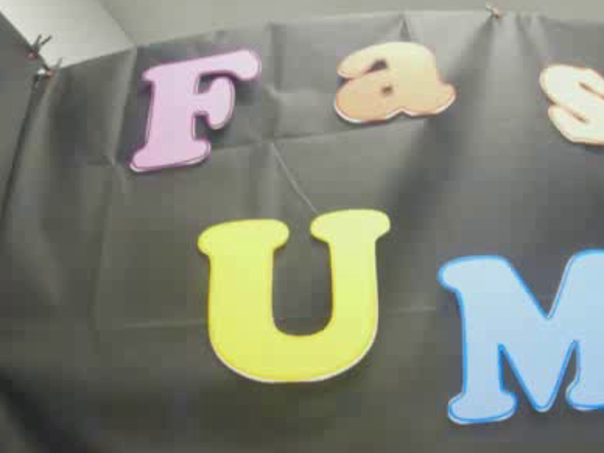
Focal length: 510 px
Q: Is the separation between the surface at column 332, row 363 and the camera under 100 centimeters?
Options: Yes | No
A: Yes
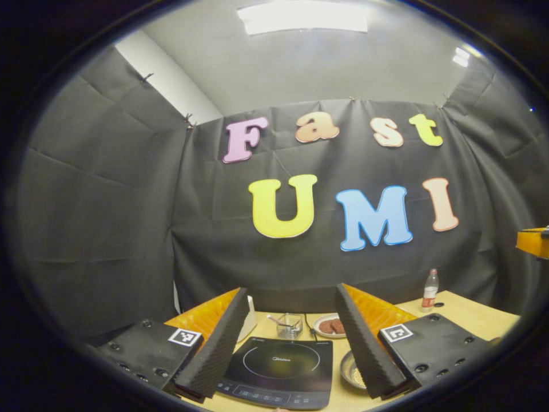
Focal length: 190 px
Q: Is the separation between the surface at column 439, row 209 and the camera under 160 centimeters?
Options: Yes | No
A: Yes
